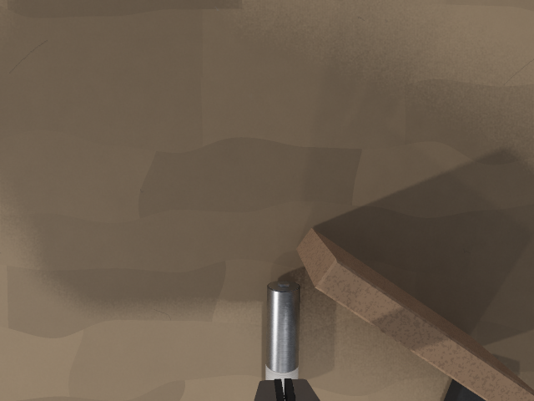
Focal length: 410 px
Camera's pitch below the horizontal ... 81°
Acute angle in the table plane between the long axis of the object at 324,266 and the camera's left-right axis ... 35°
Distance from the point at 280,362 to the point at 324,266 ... 2.4 inches
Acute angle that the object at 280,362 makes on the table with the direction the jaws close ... 89°
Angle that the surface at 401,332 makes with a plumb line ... 90°
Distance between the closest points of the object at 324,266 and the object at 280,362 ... 0.4 inches
